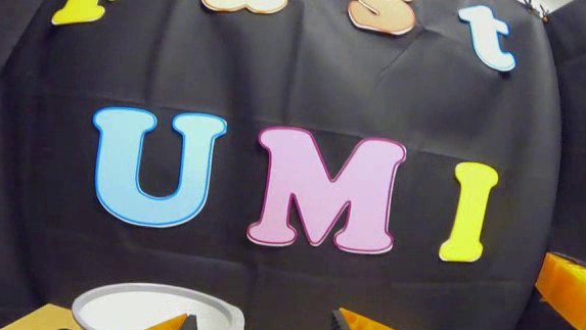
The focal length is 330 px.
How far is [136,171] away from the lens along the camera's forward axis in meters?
0.564

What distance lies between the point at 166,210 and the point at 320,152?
31.4 cm

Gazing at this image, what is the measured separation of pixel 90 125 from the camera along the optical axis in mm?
556

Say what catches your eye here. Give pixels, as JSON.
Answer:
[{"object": "white bin", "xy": [158, 315]}]

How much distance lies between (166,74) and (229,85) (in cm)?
12.7

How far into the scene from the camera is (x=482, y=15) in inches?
25.78

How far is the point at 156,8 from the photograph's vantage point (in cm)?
56.8

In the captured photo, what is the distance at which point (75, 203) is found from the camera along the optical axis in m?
0.552

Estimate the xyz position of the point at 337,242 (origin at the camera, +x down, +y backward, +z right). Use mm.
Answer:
(168, -607, 89)

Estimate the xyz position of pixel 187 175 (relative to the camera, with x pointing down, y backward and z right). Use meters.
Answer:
(0.020, -0.574, -0.192)

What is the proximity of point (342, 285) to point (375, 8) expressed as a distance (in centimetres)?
66.6

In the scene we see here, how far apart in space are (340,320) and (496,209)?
0.685 m

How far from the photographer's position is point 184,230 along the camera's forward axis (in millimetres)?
578

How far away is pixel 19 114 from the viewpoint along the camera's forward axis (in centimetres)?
53.6

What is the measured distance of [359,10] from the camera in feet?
2.051
